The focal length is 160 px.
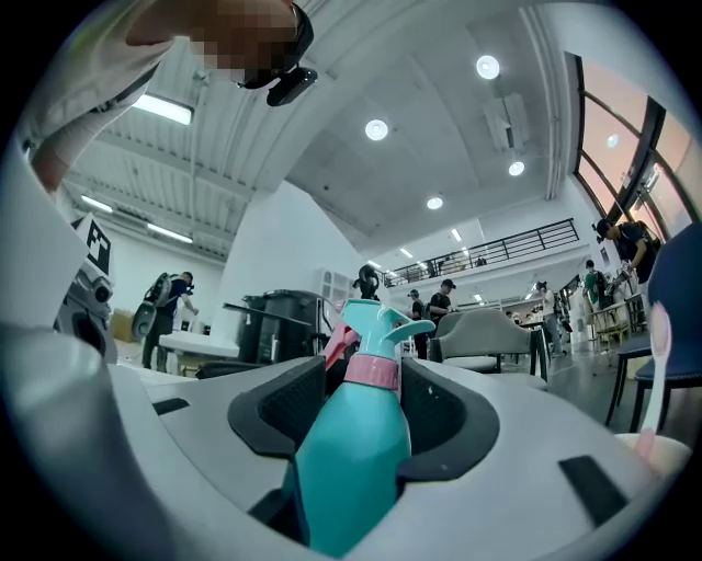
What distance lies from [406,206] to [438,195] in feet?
4.196

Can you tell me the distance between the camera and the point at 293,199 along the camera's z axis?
3.173 m

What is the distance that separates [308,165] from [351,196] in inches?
74.87

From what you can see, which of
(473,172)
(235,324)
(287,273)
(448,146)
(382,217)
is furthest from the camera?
(382,217)

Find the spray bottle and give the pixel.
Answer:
[351, 438]

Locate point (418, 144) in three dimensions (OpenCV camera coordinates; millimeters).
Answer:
(1720, -3865, 3834)

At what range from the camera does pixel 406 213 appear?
21.157 feet

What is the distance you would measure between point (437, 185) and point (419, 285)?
368.8 centimetres

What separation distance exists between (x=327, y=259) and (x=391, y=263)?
16.506 feet

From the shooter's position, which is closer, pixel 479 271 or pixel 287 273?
pixel 287 273

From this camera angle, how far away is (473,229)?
578.4 centimetres

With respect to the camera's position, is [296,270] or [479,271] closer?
[296,270]

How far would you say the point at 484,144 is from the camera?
3.307 metres

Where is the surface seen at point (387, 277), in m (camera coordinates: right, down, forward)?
(1.328, -0.039, 7.414)

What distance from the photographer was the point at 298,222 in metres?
3.160

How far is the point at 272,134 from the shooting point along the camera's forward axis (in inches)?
54.30

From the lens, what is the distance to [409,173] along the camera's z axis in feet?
15.684

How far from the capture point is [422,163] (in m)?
4.394
